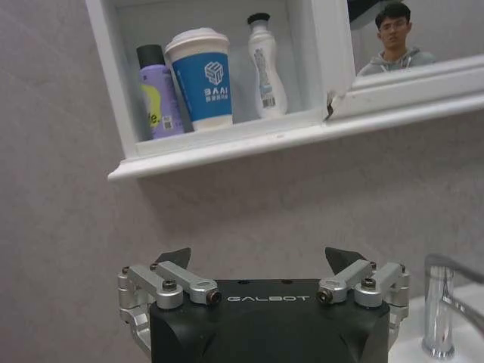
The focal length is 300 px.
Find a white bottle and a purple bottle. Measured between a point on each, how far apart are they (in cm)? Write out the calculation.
White bottle: at (265, 67), depth ≈ 42.9 cm
Purple bottle: at (155, 102), depth ≈ 39.5 cm
Gap across the image ≈ 16.0 cm
Depth gap = 42.9 - 39.5 = 3.4 cm
Total distance = √(gap across the image² + depth gap²) = √(16.0² + 3.4²) = 16.4 cm
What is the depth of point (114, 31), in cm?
40.5
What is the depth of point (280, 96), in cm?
43.8
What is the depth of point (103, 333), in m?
0.534
